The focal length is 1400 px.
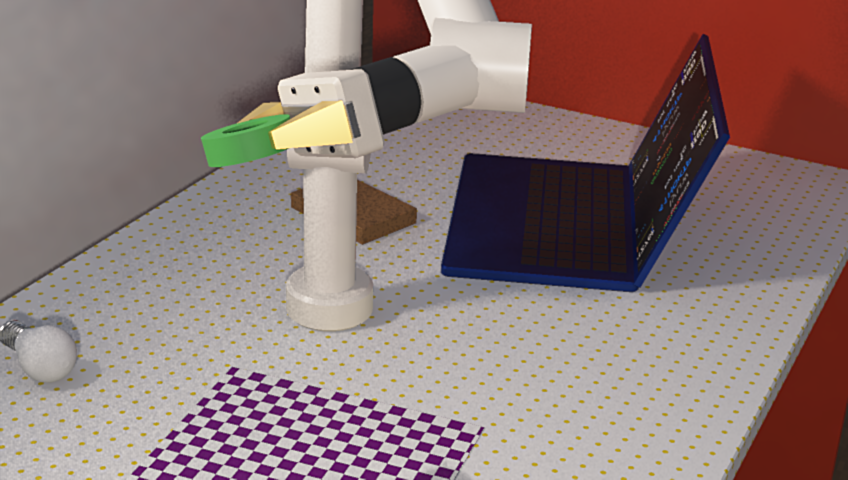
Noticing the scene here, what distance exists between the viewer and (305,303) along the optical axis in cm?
135.7

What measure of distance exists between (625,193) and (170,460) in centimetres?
69.8

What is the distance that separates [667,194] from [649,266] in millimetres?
86

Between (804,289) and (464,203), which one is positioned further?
(464,203)

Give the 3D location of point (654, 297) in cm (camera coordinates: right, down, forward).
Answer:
(23.9, 6.0, 145.3)

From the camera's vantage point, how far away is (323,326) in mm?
1362

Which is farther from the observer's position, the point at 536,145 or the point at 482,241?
the point at 536,145

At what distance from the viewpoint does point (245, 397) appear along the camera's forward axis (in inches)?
49.62

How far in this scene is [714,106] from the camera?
4.743 feet

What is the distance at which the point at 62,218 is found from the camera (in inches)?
62.58

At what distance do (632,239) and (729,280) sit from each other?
11.7 cm

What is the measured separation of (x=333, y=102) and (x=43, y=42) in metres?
0.678

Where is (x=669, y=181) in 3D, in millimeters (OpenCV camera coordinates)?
(261, -62, 1492)

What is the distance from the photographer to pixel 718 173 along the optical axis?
1.741 meters

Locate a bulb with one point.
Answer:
(40, 349)

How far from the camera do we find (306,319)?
136.4 centimetres

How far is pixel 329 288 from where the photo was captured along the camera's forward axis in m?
1.364
